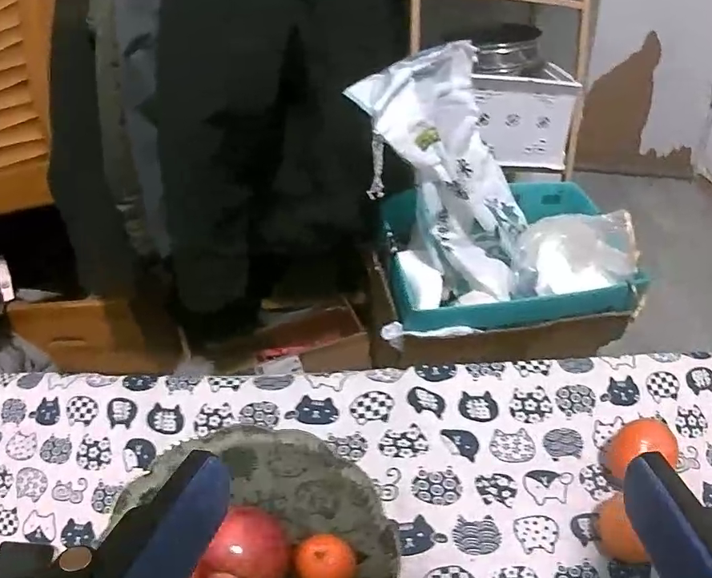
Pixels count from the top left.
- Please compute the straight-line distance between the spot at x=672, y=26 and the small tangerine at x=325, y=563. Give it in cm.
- 188.3 cm
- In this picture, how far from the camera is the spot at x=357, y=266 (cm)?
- 92.4 cm
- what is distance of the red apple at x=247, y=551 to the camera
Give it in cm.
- 29.3 cm
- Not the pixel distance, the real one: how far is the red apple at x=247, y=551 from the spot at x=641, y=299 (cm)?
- 60.8 cm
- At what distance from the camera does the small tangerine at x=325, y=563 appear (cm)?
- 30.4 cm
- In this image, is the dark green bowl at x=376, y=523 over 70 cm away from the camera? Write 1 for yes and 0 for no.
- 0
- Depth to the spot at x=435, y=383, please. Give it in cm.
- 45.3 cm
